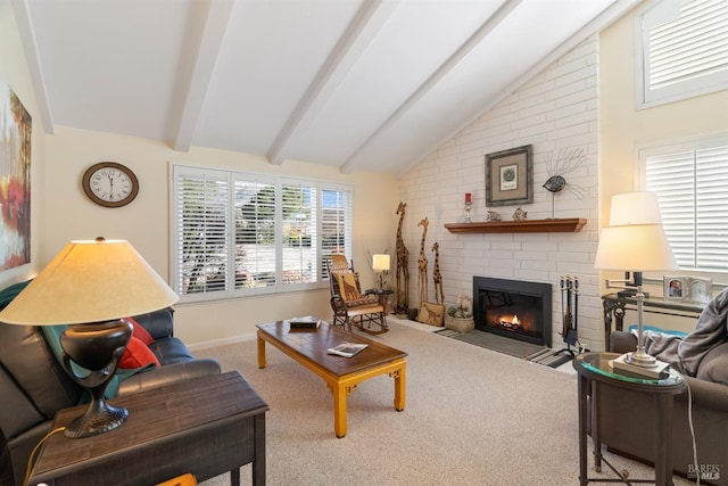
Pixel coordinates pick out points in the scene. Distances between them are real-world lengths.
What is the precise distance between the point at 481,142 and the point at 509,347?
2832 mm

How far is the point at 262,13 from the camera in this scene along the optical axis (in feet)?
8.84

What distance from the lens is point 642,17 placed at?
3.44 meters

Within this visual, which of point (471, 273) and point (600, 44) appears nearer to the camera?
point (600, 44)

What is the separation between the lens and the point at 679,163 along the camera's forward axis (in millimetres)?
3244

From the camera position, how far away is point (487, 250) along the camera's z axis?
15.4ft

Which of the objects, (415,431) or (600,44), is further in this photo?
(600,44)

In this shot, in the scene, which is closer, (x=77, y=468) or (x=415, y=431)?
(x=77, y=468)

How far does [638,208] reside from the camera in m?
1.87

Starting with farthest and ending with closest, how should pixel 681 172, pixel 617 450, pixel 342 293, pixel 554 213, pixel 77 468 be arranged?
pixel 342 293
pixel 554 213
pixel 681 172
pixel 617 450
pixel 77 468

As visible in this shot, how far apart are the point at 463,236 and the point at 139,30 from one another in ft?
14.4

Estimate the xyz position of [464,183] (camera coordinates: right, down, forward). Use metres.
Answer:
(1.53, -0.90, 4.98)

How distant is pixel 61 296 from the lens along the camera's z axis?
107cm

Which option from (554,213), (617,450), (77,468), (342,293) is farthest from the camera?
(342,293)

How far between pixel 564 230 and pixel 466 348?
70.6 inches

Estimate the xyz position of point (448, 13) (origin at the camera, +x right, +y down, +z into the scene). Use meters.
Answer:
(0.78, -2.13, 3.03)

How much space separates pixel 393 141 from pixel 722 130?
3517 millimetres

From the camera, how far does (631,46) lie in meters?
3.50

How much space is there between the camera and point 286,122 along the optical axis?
4062 millimetres

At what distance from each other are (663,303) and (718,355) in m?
1.35

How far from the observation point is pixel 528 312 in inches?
169

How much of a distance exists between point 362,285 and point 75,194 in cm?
398

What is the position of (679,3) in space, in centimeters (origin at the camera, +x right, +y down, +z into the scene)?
(311, -235, 323)
